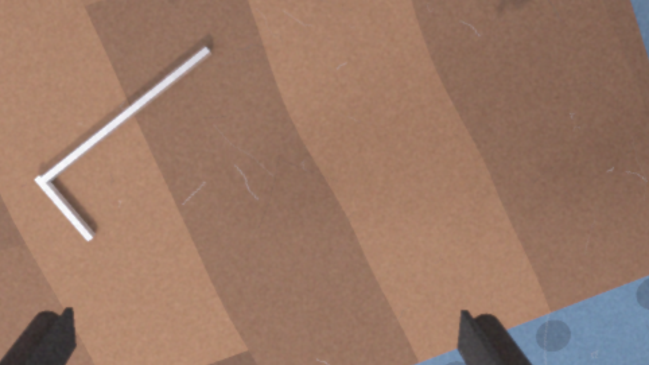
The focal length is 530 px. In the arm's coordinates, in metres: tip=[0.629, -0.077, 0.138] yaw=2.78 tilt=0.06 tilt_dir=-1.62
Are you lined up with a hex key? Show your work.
Hex key: pixel (109, 129)
Spot straight below the gripper: (271, 242)
Offset right in the image ~ -0.047 m
Offset up in the image ~ 0.035 m
Image right, in the arm's axes = (cos(yaw), sin(yaw)) = (cos(2.78), sin(2.78)) = (-0.935, 0.354)
Image up, in the arm's axes = (-sin(yaw), cos(yaw)) = (-0.354, -0.935)
Move = offset right * image right + offset up * image up = -0.047 * (-0.935, 0.354) + 0.035 * (-0.354, -0.935) = (0.032, -0.049) m
New position = tip + move = (0.629, -0.077) + (0.032, -0.049) = (0.661, -0.126) m
Distance to move = sqrt(0.032**2 + (-0.049)**2) = 0.059 m
Lined up (within 0.02 m)? 0.059 >= 0.02, so no
